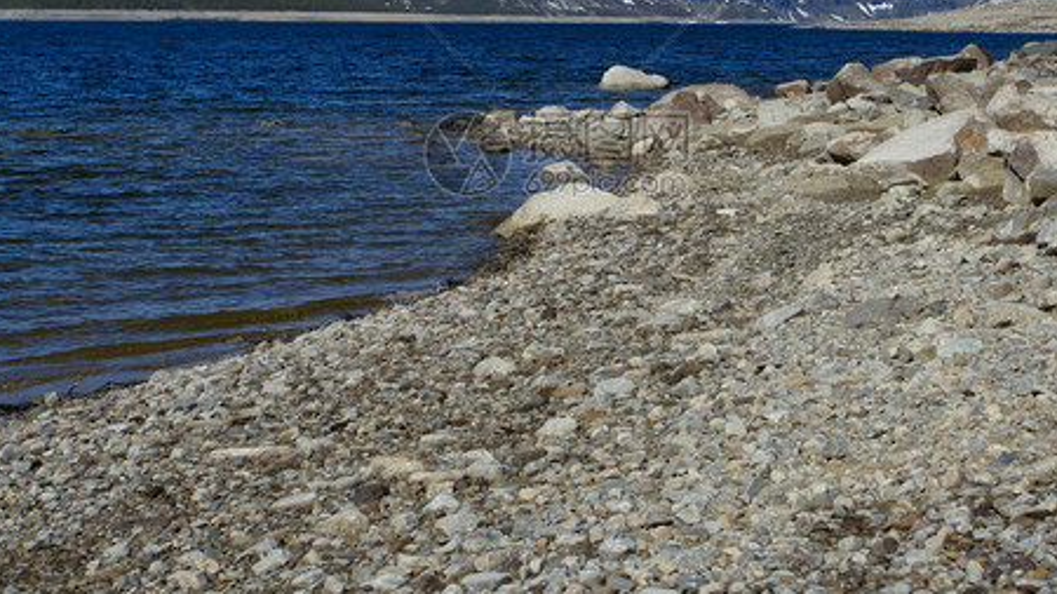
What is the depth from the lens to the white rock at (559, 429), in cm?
964.5
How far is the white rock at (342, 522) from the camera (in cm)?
804.7
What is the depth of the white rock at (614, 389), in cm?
1053.5
